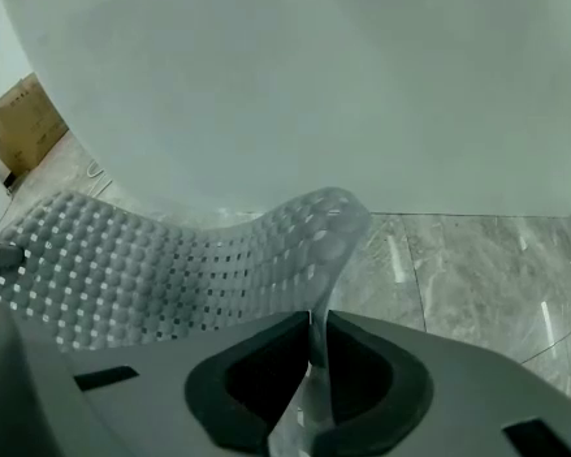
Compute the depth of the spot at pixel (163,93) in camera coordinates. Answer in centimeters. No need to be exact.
approximately 21 cm

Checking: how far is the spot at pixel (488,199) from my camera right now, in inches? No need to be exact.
approximately 11 in

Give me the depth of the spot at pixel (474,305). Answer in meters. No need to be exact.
approximately 0.25 m

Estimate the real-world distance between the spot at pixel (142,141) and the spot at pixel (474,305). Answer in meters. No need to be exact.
approximately 0.64 m

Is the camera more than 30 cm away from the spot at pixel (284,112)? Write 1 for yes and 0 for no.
0

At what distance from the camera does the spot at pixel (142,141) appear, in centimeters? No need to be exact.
approximately 28 cm

